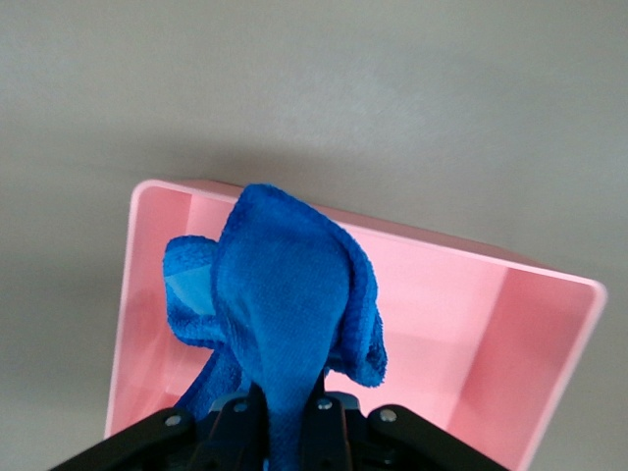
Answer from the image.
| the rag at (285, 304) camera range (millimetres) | 152 |
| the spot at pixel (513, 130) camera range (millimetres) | 325 |
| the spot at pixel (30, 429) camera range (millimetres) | 394 |
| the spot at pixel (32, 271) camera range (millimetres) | 349 |
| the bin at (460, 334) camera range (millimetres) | 371 |
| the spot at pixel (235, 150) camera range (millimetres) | 325 |
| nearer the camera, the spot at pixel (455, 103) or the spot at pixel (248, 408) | spot at pixel (248, 408) |
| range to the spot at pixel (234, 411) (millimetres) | 115 |
